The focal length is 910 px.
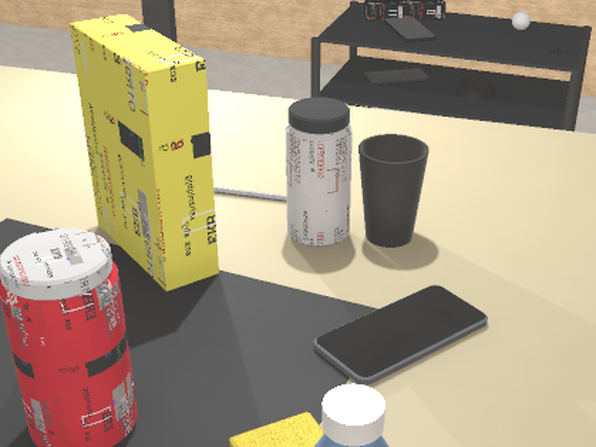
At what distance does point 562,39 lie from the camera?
2.125 meters

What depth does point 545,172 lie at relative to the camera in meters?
1.069

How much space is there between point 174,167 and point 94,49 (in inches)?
5.10

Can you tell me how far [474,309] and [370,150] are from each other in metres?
0.205

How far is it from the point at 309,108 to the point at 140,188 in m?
0.177

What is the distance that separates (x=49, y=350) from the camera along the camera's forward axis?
60.9 cm

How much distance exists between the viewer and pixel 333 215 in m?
0.900

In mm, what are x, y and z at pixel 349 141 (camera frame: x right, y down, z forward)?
(50, -78, 877)

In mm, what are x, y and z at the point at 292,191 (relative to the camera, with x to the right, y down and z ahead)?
(-5, -31, 899)

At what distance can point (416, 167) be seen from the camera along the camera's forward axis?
0.872 meters

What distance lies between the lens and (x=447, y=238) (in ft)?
3.069

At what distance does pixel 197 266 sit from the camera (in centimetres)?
86.0

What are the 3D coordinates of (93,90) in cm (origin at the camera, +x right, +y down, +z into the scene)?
(-18.8, -12.2, 85.9)

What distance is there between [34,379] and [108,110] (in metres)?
0.299

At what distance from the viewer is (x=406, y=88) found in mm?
2231

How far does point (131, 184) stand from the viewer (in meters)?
0.846
